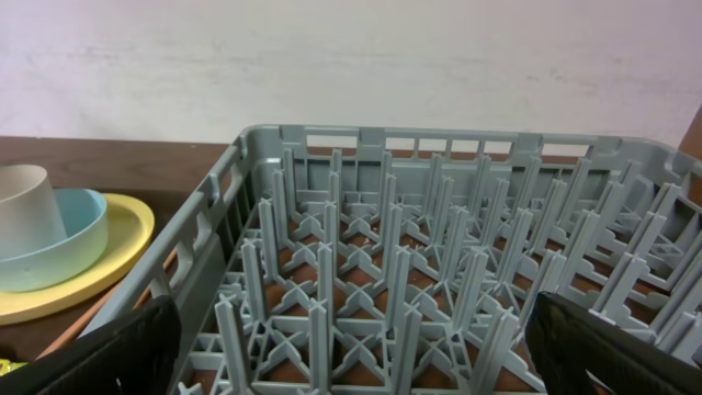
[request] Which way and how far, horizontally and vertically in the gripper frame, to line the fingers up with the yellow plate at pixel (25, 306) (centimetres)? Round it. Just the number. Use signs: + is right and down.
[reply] [-26, 13]
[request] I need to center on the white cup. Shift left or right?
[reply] left
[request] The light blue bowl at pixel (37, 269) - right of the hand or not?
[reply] Nope.
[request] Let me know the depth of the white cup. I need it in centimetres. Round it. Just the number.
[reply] 30
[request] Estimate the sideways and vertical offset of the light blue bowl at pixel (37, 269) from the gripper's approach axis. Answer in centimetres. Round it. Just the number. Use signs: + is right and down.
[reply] [-27, 11]
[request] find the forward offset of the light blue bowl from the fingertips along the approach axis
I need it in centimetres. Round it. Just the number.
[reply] 17
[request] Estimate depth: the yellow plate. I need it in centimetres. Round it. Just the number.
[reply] 29
